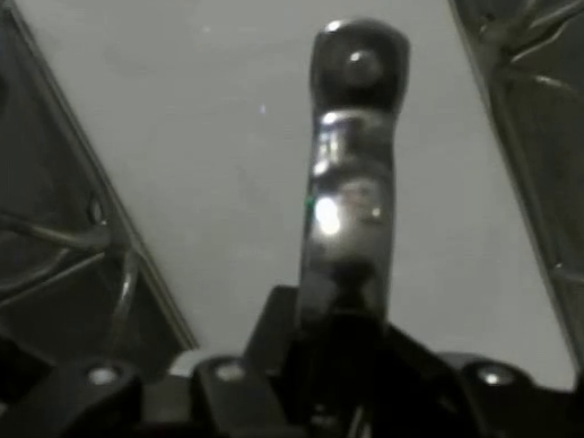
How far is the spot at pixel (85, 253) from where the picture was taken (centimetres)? 38.2 centimetres or so.
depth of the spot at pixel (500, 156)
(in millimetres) 409 millimetres or so.
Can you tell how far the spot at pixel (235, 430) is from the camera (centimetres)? Its depth is about 10.3 centimetres.
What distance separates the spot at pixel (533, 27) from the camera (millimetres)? It's roughly 390 millimetres from the lens.
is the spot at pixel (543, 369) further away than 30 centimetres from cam Yes.
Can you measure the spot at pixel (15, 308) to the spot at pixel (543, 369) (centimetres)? My estimate is 27.5 centimetres.
